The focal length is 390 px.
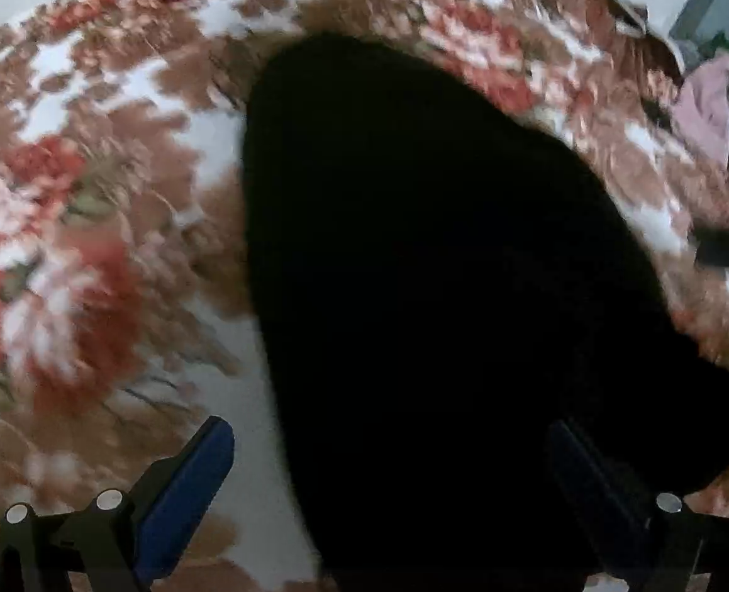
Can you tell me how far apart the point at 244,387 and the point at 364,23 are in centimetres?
51.2

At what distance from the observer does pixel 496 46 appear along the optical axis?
1.616ft

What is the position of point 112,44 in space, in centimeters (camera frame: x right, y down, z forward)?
(-36.1, -35.6, 37.0)

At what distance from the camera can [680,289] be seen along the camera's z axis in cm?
31.7

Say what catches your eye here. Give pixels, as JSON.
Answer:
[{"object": "floral blanket", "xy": [37, 251]}]

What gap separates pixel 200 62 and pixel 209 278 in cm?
31.2

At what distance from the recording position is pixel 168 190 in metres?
0.27

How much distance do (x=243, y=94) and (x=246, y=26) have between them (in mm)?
188

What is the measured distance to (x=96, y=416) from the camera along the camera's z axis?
181 millimetres

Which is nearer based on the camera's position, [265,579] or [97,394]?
[265,579]

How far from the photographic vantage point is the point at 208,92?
1.117 ft

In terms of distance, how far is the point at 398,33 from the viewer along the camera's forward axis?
462mm

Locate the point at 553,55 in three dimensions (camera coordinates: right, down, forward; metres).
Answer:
(0.321, -0.429, 0.521)

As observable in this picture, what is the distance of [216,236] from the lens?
0.834ft

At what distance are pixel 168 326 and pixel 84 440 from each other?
91 mm

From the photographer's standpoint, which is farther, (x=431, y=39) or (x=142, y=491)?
(x=431, y=39)

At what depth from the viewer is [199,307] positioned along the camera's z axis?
8.92 inches
